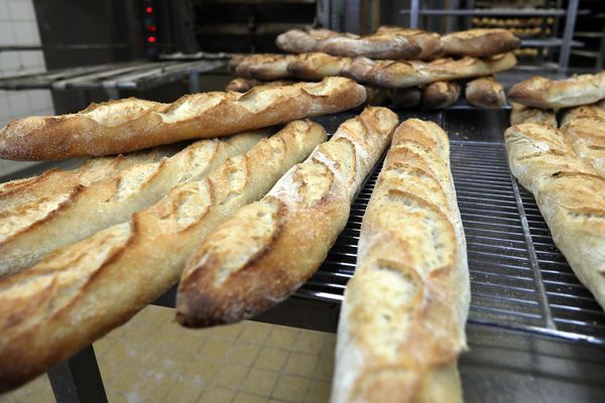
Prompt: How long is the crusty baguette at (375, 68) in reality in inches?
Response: About 20.5 inches

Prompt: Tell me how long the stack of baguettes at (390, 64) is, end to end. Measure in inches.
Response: About 21.7 inches

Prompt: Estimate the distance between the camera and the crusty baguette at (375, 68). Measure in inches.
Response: About 44.5 inches

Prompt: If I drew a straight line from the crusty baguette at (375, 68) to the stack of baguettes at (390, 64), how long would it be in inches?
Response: About 1.2 inches

